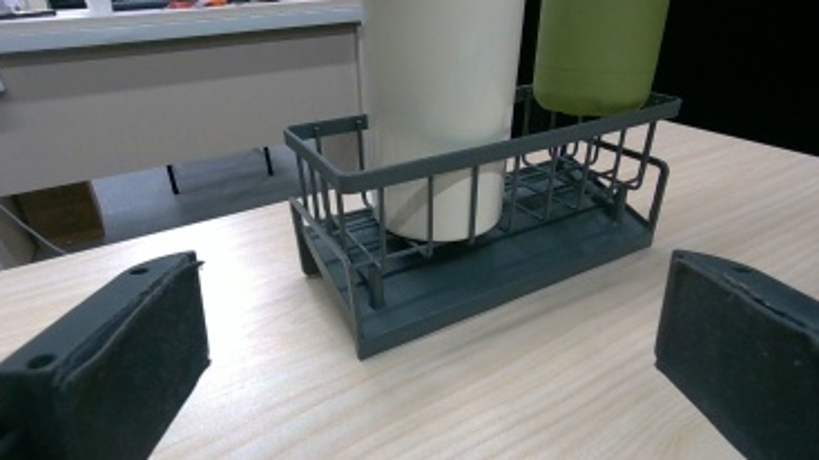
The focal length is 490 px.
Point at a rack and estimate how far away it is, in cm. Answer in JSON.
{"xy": [411, 284], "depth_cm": 27.4}
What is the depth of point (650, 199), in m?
0.411
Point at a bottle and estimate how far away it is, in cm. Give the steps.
Position in the image: (603, 1)
Opposite edges: (538, 30), (658, 44)
Size in pixels = √((658 - 538)² + (44 - 30)²) = 121 px
True size ≈ 6.7 cm
Distance from the camera = focal length × true size / size in pixels = 490 × 6.7 / 121 = 27.1 cm
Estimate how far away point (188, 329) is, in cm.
8.6
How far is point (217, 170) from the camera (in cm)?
227.7
